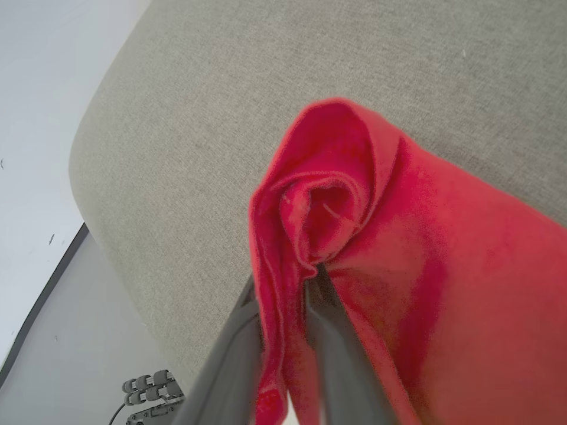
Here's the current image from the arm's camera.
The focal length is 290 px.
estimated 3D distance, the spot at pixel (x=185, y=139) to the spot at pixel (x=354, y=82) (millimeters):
162
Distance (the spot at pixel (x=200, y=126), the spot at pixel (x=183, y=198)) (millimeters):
67
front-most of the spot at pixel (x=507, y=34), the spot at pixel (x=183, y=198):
spot at pixel (x=507, y=34)
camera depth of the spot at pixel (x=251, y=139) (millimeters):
222
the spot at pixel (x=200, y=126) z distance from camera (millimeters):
265
